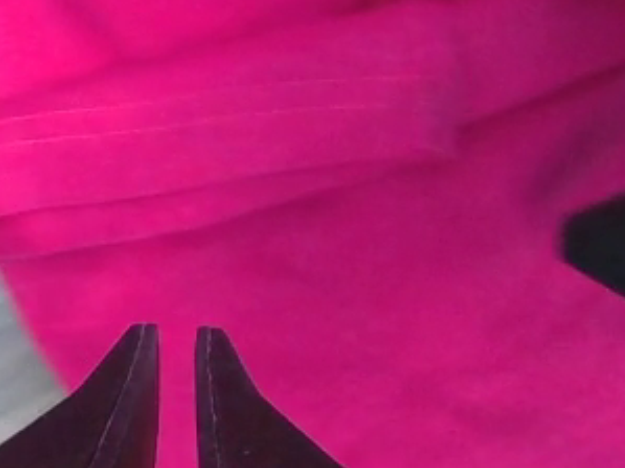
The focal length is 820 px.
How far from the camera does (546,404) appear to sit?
246 millimetres

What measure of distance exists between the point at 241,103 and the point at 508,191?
0.082m

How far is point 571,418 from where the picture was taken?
24.9cm

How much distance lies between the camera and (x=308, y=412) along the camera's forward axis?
0.225 m

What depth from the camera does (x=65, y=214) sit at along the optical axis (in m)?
0.184

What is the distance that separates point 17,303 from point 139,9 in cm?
8.1

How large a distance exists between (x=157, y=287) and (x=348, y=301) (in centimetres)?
5.2

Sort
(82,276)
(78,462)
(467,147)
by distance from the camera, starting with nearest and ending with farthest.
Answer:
(78,462) → (82,276) → (467,147)

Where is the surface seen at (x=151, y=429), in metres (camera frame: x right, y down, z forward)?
(-0.028, 0.034, 0.138)

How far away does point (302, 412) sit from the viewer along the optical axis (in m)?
0.224

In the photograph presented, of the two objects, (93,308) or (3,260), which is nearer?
(3,260)

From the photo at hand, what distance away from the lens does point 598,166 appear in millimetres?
239

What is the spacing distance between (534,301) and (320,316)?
0.203 feet

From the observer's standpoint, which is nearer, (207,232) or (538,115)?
(207,232)

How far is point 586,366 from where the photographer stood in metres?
0.246

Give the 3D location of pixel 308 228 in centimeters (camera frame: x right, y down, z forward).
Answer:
(-0.2, -0.1, 21.8)

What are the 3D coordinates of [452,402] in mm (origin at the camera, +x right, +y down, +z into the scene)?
(39, 48, 237)

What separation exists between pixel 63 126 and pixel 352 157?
2.75 inches

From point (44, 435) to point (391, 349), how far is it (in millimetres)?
150

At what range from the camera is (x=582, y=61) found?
0.227m

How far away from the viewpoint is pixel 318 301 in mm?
222

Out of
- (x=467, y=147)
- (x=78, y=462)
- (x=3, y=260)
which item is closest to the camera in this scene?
(x=78, y=462)
